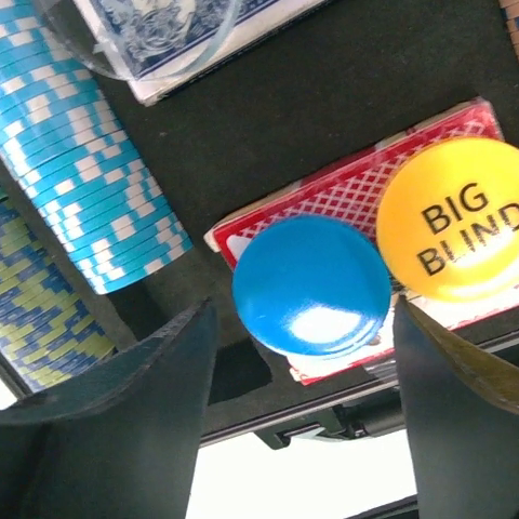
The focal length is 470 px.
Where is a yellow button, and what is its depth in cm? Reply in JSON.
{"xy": [465, 210], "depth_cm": 13.1}
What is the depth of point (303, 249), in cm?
13.9
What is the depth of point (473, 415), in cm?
8.2
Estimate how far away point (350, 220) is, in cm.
14.3
